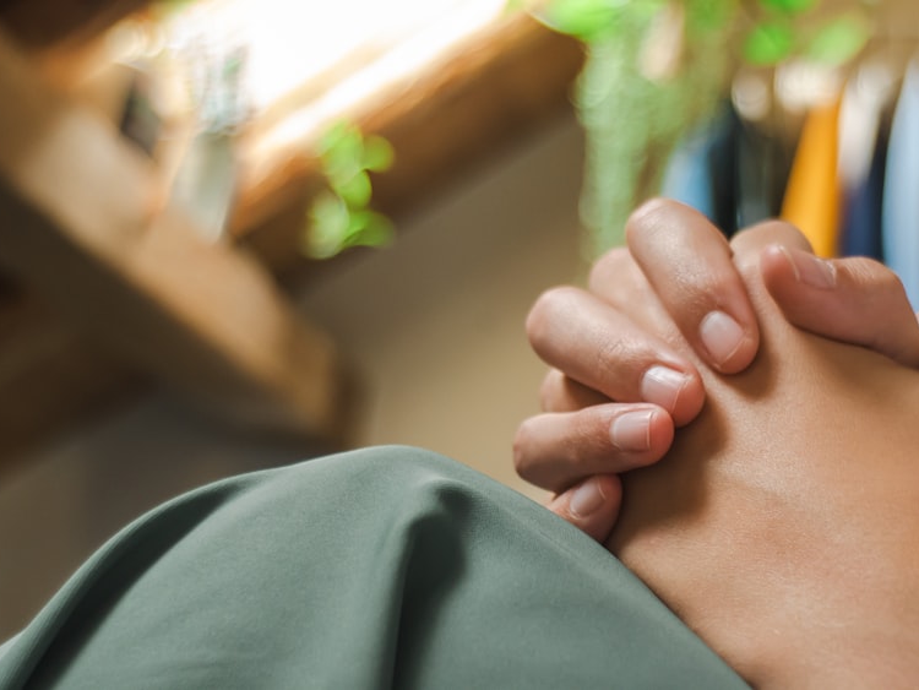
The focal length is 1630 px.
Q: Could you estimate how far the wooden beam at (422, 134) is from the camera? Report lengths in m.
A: I'd say 3.398 m.
